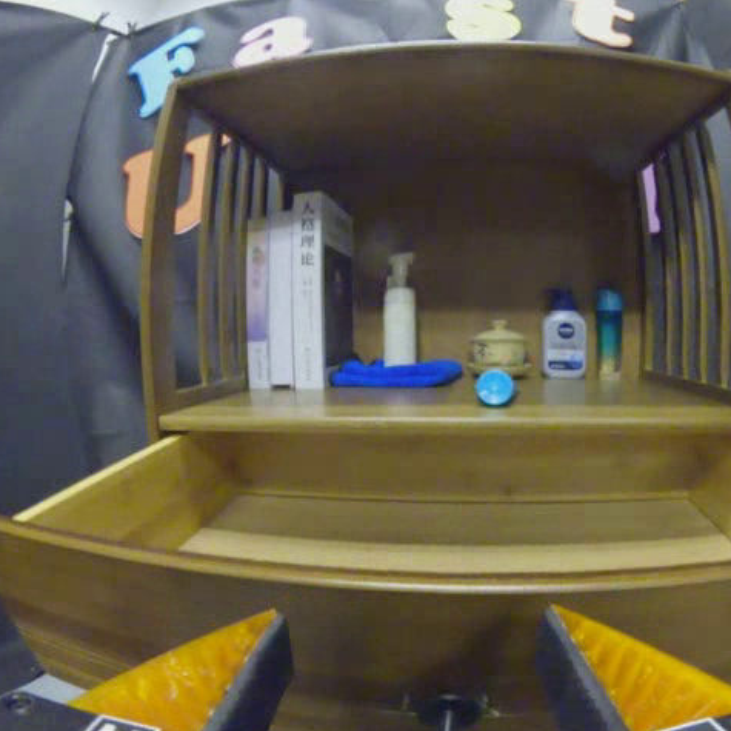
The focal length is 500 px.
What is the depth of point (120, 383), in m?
1.043
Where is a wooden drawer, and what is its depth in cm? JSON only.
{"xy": [413, 617], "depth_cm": 14.8}
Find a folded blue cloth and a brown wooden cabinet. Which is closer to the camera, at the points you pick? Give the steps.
Folded blue cloth: at (394, 373), depth ≈ 56.5 cm
Brown wooden cabinet: at (451, 417), depth ≈ 37.4 cm
Comparison: 37.4 < 56.5
Closer: brown wooden cabinet
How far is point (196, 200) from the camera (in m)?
0.880
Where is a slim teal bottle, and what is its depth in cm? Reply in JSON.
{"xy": [608, 331], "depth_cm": 65.1}
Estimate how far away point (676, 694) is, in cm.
8.7
